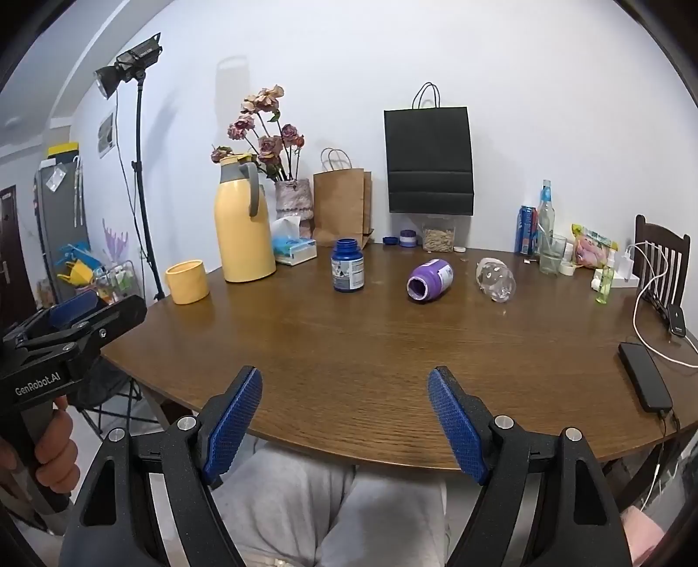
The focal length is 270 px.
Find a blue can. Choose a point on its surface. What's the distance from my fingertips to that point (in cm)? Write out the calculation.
Where the fingertips would meet: pixel (347, 370), depth ~ 12.9 cm
Blue can: pixel (347, 258), depth ~ 50.3 cm
Forward = object depth - fingertip depth = 50.3 - 12.9 = 37.4 cm
Right of the fingertips ~ 0.5 cm
Down from the fingertips ~ -10.7 cm
Straight-line distance = sqrt(forward**2 + right**2 + down**2) = sqrt(37.4**2 + 0.5**2 + (-10.7)**2) = 38.9 cm
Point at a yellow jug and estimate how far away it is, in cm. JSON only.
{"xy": [241, 213], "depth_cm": 55.5}
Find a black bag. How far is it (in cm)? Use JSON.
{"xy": [427, 142], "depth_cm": 64.0}
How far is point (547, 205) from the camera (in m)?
0.647
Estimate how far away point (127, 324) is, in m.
0.131
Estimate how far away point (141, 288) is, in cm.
157.8
